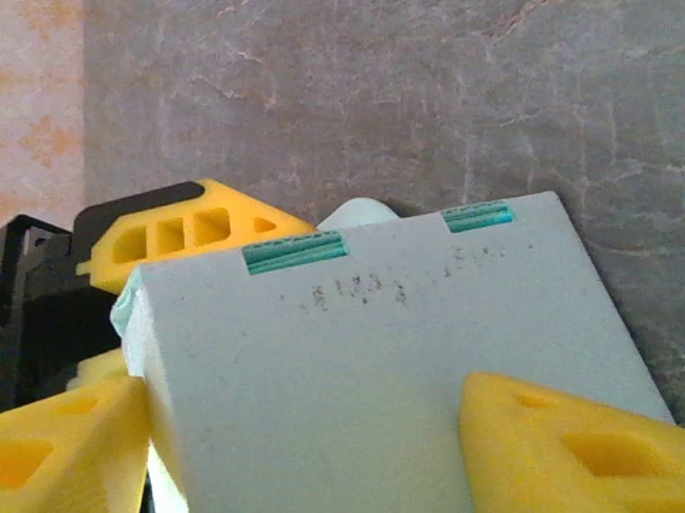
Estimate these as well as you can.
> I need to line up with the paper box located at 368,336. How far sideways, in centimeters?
1.1 centimeters to the right
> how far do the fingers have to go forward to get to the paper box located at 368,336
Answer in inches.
0.2 inches
